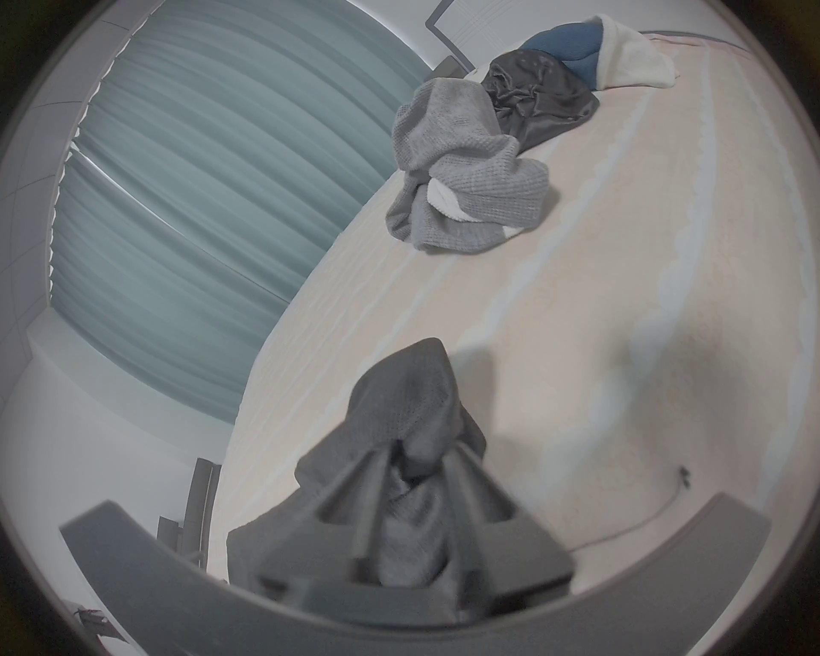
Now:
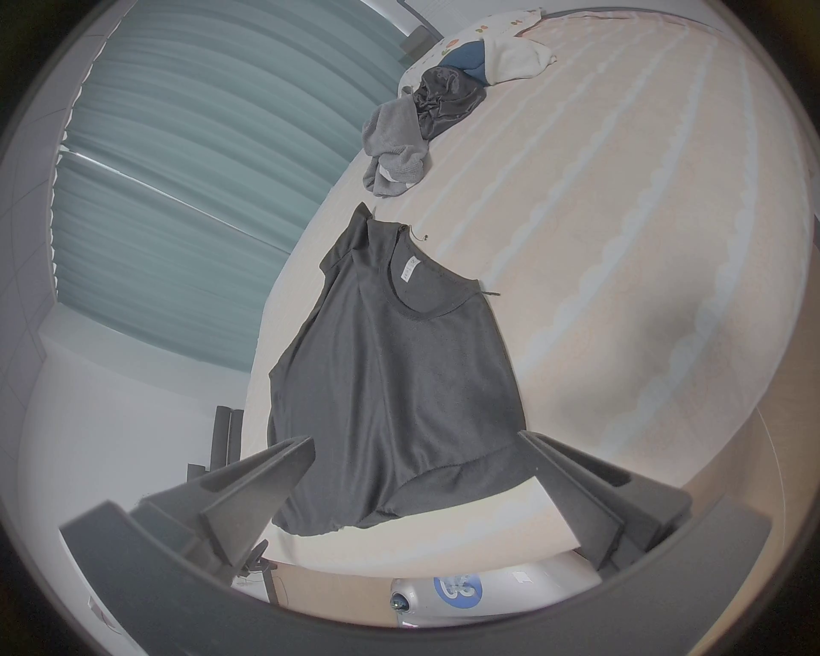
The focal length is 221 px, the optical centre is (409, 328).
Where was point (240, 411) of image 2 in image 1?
[218, 466]
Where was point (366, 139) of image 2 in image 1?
[401, 139]
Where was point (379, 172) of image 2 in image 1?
[427, 199]
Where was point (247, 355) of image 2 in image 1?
[232, 408]
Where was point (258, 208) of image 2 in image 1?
[257, 249]
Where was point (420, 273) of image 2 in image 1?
out of view
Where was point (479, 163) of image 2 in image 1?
[729, 219]
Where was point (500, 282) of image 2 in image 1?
out of view
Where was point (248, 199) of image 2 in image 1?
[247, 238]
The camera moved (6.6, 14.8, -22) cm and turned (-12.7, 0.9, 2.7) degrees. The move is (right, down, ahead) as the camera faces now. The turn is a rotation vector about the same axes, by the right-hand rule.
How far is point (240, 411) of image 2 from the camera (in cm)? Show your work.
Match in image 1: (218, 466)
Lens distortion: too large to triangulate
Depth ≈ 187.2 cm
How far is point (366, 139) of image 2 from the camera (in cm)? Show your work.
Match in image 1: (401, 139)
Lens distortion: too large to triangulate
Depth ≈ 35.8 cm
